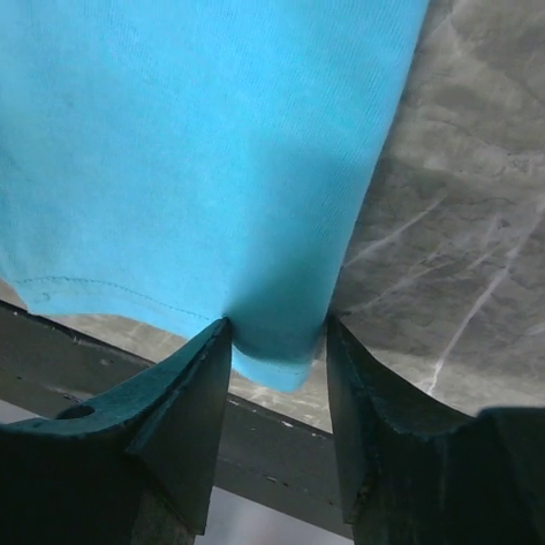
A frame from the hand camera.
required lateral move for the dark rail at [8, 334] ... left
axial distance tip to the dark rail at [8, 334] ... 0.04 m
